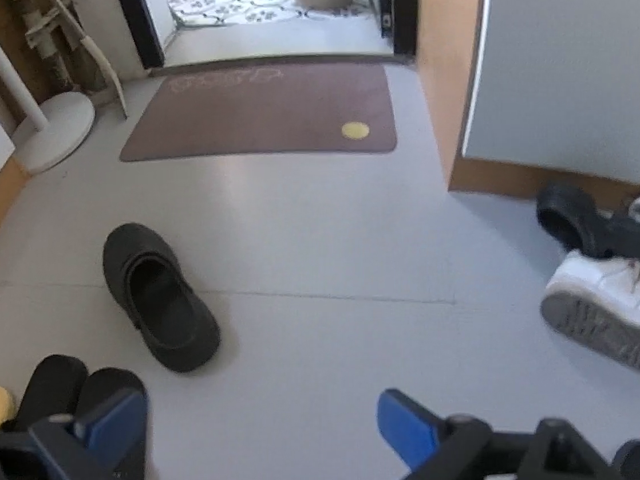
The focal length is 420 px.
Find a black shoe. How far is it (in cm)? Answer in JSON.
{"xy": [178, 329], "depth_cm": 54.0}
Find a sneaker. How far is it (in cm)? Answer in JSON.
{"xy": [605, 305], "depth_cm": 41.7}
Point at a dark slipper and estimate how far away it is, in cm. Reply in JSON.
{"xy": [55, 382], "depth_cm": 55.0}
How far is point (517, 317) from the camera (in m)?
0.53
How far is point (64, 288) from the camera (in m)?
0.69
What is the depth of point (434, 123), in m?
0.72
